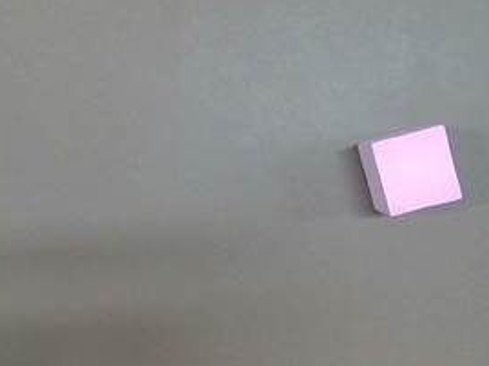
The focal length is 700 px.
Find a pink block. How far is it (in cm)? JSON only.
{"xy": [412, 174], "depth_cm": 57.5}
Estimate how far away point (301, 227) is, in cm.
62.8
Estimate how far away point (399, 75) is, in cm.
61.2
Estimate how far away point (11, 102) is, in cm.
64.3
